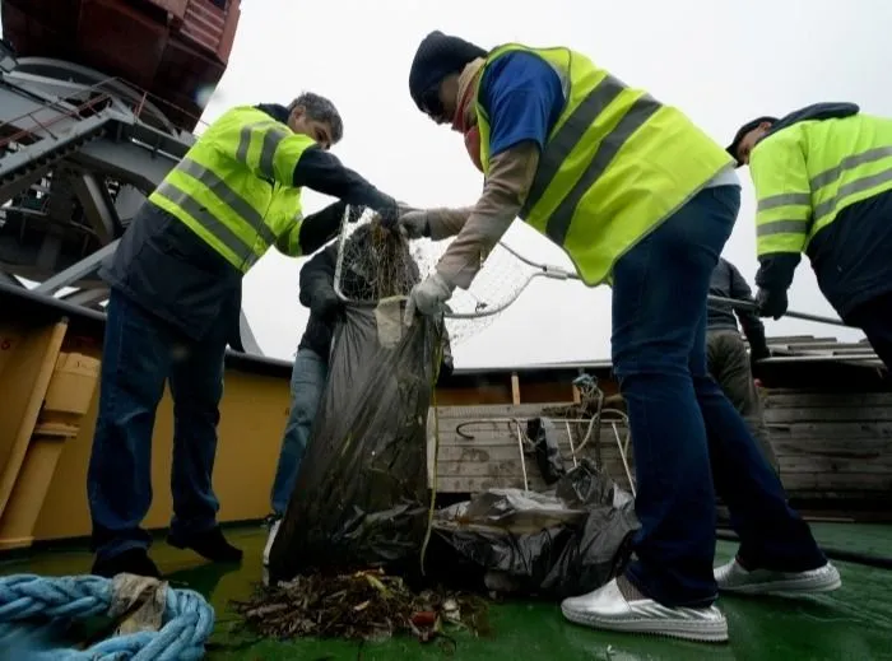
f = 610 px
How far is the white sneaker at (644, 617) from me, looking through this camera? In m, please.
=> approx. 1.128 m
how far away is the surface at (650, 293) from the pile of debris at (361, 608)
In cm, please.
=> approx. 82.1 cm
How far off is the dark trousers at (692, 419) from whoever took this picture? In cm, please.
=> approx. 117.7 cm
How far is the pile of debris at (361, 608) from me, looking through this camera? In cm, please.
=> approx. 115.0 cm
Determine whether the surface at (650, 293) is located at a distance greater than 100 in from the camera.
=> no
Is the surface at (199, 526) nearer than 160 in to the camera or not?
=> yes
